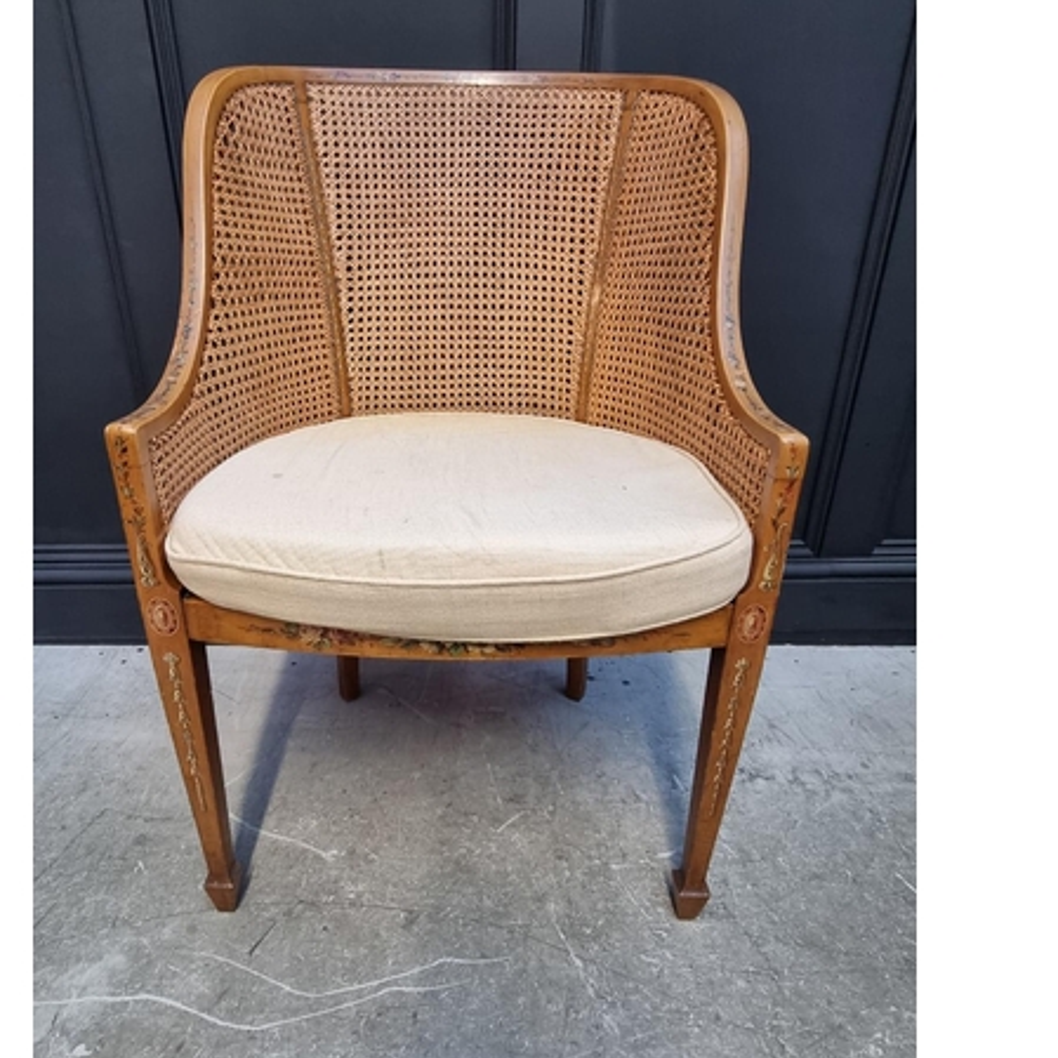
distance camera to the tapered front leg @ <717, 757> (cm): 86.3
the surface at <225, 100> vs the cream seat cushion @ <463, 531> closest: cream seat cushion @ <463, 531>
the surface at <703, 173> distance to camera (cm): 92.6
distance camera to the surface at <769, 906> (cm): 95.2
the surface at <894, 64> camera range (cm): 113.4
